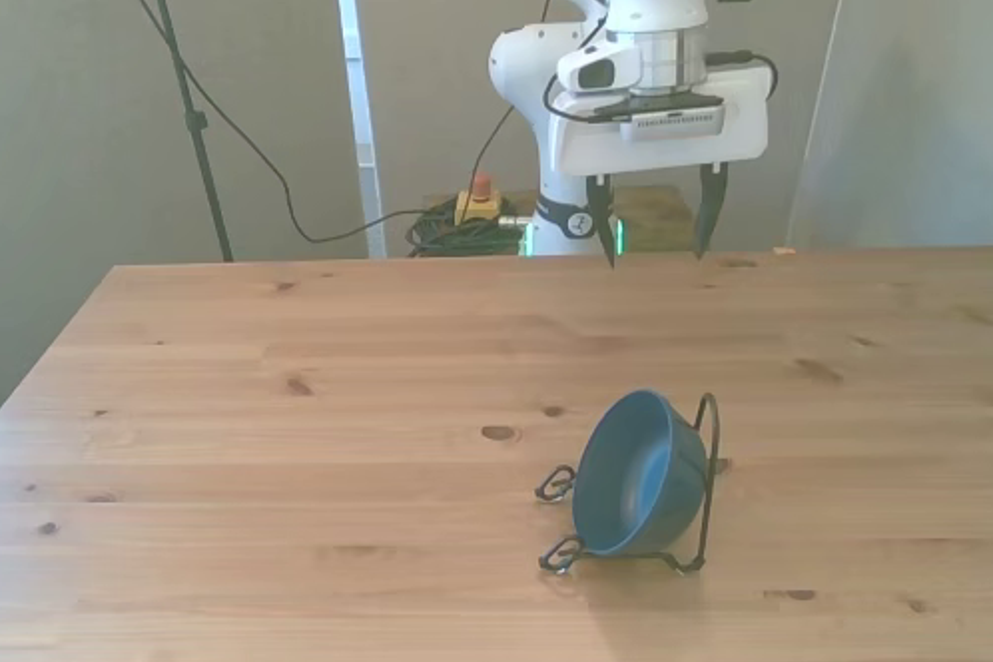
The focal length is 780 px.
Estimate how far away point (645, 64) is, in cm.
65.1
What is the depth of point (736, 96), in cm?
68.5
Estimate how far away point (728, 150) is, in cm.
70.7
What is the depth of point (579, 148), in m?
0.707
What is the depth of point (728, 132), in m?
0.700
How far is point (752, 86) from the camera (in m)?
0.681
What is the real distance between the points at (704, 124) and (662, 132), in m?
0.037
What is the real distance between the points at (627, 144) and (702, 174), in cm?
8.1
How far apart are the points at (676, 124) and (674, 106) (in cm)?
1.6
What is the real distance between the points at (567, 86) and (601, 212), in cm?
13.0
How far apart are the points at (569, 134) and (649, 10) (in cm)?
12.1
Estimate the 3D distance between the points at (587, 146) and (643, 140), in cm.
5.0
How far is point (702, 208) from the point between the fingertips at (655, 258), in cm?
6.8
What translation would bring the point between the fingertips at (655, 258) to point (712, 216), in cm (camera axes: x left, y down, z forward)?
-4.7, -3.8, -3.2
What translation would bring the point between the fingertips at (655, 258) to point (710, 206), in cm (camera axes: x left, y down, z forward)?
-4.4, -4.6, -3.7
